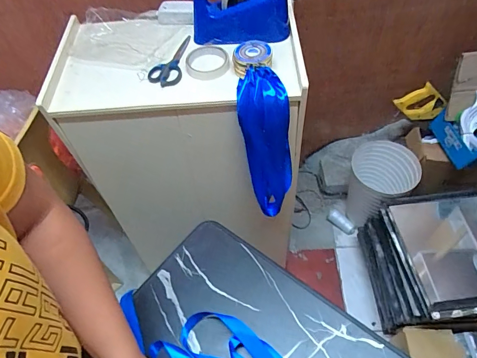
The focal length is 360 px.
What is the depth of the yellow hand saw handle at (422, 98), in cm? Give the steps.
Edges: (403, 114), (441, 94)
True size ~ 13.7 cm
Size in the image = sqrt((441 - 403)**2 + (114 - 94)**2) = 43 px
Depth = focal length * true size / size in the image = 360 * 13.7 / 43 = 114.7 cm
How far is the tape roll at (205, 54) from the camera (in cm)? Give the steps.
Edges: (185, 63), (229, 63)
True size ~ 9.2 cm
Size in the image = 229 - 185 = 44 px
Depth = focal length * true size / size in the image = 360 * 9.2 / 44 = 75.3 cm
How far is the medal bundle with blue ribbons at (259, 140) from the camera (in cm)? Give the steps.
Edges: (258, 40), (271, 217)
True size ~ 38.1 cm
Size in the image = sqrt((271 - 258)**2 + (217 - 40)**2) = 177 px
Depth = focal length * true size / size in the image = 360 * 38.1 / 177 = 77.5 cm
